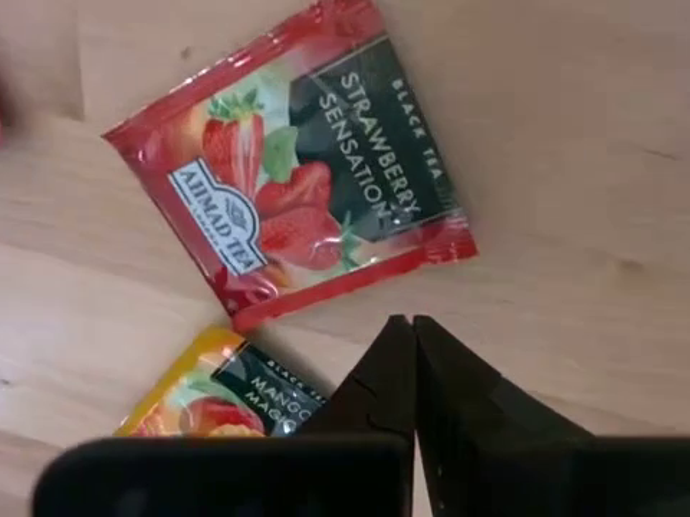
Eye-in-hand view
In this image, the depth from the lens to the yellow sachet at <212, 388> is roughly 15.2 centimeters.
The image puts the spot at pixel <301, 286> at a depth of 12.9 centimeters.
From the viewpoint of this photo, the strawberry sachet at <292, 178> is 11.4 centimeters away.
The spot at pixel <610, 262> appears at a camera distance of 10.7 centimeters.
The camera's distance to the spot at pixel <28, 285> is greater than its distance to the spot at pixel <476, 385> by 9.0 centimeters.
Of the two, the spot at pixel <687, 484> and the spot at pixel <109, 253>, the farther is the spot at pixel <109, 253>.
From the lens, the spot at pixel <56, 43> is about 11.8 centimeters away.
